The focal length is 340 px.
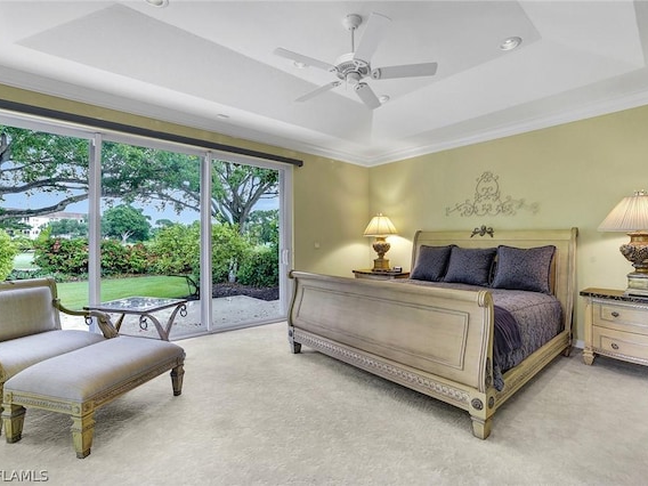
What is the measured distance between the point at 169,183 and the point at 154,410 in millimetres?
2720

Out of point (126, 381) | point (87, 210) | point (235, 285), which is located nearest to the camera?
point (126, 381)

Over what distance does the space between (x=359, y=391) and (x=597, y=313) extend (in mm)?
2481

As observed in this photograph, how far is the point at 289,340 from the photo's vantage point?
3768 millimetres

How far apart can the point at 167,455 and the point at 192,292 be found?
265 cm

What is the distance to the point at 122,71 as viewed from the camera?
10.3 feet

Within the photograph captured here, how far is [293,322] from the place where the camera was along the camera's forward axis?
3.74m

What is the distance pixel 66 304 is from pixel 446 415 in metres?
3.74

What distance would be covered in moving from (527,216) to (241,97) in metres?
3.73

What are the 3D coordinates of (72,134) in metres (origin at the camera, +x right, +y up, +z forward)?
(-2.59, 1.12, 3.55)

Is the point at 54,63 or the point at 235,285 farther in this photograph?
the point at 235,285

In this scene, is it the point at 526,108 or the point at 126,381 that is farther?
the point at 526,108

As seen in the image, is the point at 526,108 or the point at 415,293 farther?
the point at 526,108

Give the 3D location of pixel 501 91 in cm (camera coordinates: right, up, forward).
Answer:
(190, 161, 355)

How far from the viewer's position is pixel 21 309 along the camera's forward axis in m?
2.74

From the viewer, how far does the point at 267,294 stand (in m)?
5.17

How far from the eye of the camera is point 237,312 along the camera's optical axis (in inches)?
191

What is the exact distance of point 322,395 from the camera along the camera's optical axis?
271 centimetres

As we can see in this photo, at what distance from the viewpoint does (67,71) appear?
10.3ft

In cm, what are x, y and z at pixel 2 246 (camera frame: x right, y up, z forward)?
(-301, -4, 325)

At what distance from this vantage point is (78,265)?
3623 mm

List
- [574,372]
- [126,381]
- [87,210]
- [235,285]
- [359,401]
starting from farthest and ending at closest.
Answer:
[235,285], [87,210], [574,372], [359,401], [126,381]

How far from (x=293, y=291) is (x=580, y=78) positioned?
11.7 ft
